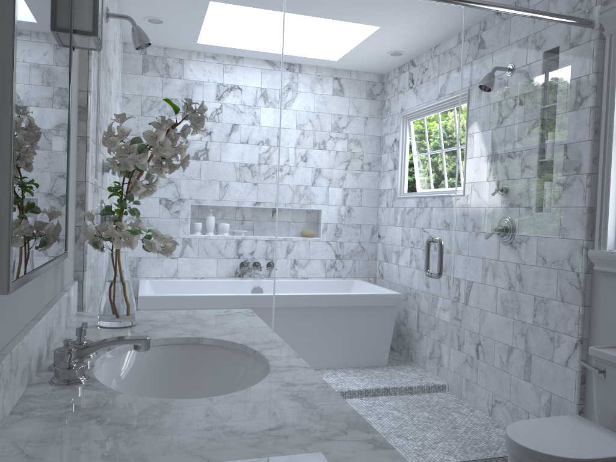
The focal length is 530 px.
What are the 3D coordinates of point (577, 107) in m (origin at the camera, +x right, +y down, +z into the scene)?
(2.93, -1.34, 5.79)

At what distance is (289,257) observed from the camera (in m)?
6.13

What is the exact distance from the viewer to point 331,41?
23.4 feet

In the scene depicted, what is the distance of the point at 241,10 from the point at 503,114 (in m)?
3.63

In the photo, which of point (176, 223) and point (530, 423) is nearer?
point (530, 423)

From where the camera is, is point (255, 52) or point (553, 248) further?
point (255, 52)

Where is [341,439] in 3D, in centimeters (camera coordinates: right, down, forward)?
(6, 35, 89)

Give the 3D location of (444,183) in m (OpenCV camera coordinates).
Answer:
(1.59, -0.55, 6.23)

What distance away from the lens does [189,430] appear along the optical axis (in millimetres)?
902

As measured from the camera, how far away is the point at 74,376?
112 cm

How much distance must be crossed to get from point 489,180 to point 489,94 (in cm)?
114

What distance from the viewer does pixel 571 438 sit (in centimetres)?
197

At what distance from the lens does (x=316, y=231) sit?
641cm

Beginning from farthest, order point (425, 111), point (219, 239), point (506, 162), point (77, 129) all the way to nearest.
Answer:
point (425, 111) > point (219, 239) > point (506, 162) > point (77, 129)

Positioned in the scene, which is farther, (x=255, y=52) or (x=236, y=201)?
(x=255, y=52)

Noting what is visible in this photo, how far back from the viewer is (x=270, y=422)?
95cm

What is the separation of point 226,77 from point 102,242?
560 cm

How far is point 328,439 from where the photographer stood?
0.89m

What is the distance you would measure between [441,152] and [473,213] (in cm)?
108

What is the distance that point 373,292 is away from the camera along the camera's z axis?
5.80 meters

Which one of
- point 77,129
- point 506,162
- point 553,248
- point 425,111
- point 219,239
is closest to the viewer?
point 77,129

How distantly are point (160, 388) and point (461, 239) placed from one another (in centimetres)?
458

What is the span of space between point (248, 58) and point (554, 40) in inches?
147
